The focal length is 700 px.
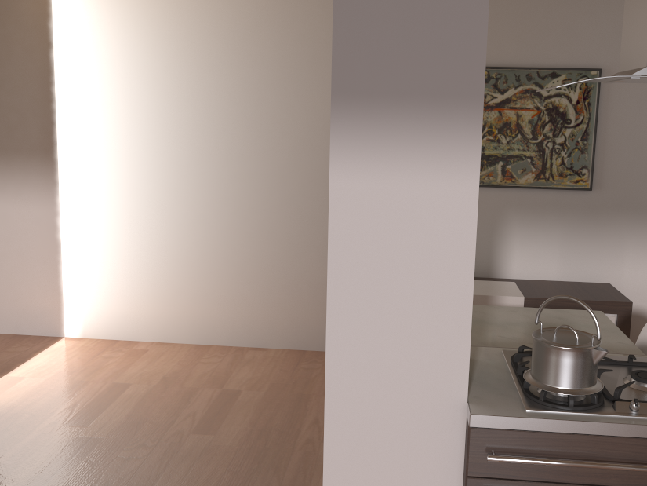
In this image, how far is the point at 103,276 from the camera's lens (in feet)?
16.9

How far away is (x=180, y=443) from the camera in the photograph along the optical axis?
11.9ft

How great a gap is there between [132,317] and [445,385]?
370cm

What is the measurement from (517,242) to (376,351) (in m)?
3.06

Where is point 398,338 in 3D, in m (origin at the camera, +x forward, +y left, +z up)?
(1.93, -0.21, -0.26)

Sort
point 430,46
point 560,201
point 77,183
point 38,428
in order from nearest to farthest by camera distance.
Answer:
point 430,46 → point 38,428 → point 560,201 → point 77,183

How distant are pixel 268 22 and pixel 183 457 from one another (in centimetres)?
284

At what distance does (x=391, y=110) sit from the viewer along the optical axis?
1.82m

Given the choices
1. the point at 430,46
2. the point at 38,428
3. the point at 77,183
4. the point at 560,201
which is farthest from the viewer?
the point at 77,183

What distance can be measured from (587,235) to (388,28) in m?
3.36

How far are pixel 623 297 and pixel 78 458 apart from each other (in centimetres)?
328

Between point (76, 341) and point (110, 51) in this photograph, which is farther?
point (76, 341)

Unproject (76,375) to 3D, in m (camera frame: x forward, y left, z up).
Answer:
(4.53, 1.58, -0.85)

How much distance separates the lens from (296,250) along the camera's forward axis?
4.95m

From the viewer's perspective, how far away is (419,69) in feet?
5.88

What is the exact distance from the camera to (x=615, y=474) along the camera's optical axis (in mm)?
1841

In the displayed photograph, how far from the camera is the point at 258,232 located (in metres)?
4.96

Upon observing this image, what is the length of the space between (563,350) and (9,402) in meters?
3.38

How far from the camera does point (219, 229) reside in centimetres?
499

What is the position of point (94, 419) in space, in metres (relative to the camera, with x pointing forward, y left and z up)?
(3.90, 1.26, -0.97)

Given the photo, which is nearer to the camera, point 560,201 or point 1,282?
point 560,201

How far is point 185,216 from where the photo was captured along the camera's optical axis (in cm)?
501

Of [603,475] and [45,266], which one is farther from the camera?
[45,266]
